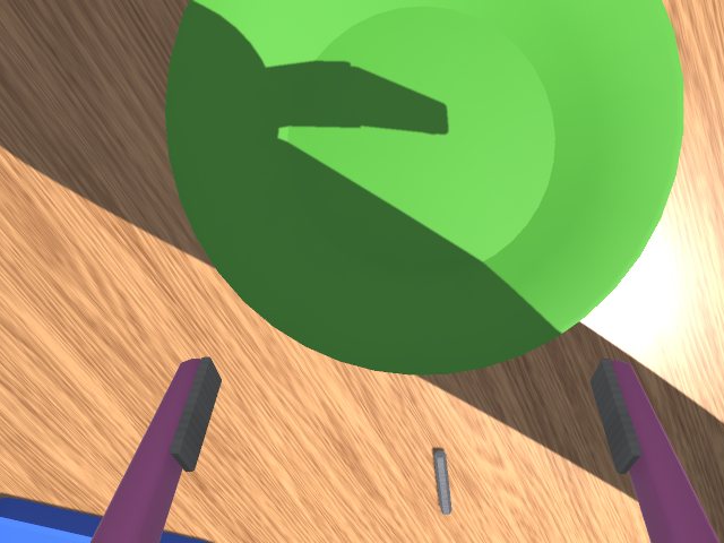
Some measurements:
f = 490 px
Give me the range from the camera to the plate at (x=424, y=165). Roughly 8.1 inches.
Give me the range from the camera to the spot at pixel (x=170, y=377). Roughly 10.8 inches.
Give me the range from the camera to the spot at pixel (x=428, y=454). Roughly 10.9 inches.
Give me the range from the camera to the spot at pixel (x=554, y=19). Roughly 6.8 inches.
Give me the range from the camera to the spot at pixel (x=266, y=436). Roughly 11.2 inches.
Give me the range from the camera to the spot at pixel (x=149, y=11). Roughly 7.9 inches.
